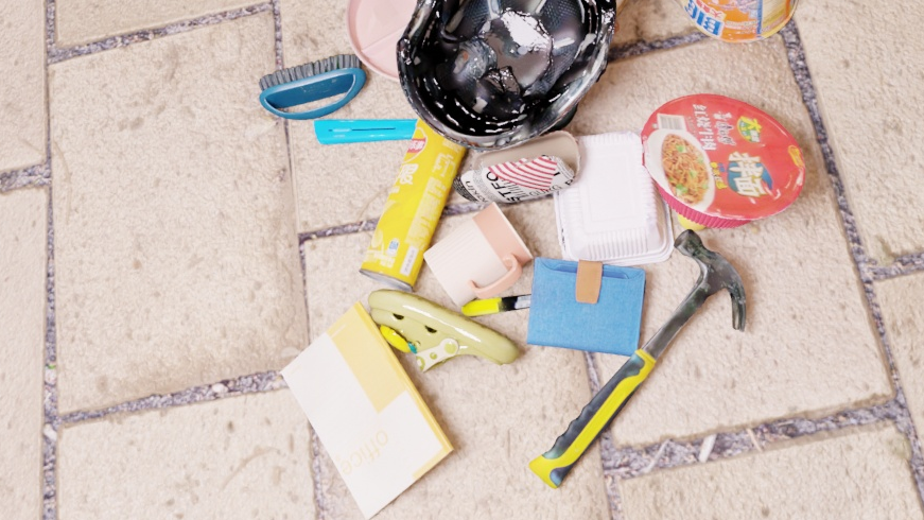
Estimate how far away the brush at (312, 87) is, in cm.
126.9
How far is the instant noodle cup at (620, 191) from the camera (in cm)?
117.4
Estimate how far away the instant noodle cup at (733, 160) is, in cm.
113.9
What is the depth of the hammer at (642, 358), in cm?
110.1
